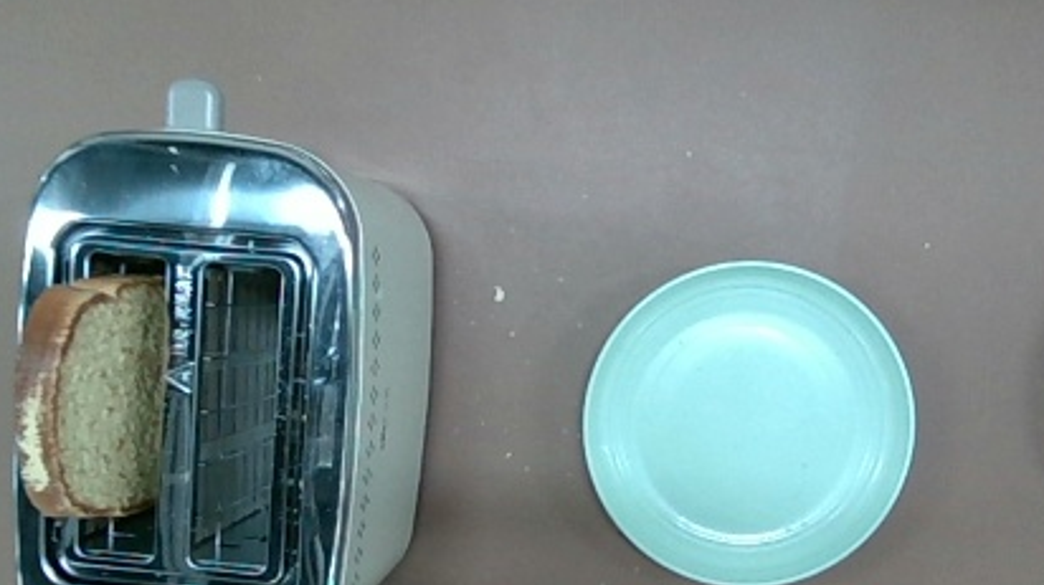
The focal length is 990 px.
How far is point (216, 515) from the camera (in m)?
0.46
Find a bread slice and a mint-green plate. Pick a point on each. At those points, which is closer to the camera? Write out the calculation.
Bread slice: pixel (92, 360), depth ~ 41.0 cm
Mint-green plate: pixel (751, 408), depth ~ 60.5 cm
Compare the depths: 41.0 < 60.5
Closer to the camera: bread slice
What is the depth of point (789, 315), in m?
0.59
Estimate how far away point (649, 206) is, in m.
0.60
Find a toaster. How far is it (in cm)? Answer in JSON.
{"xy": [287, 259], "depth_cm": 42.7}
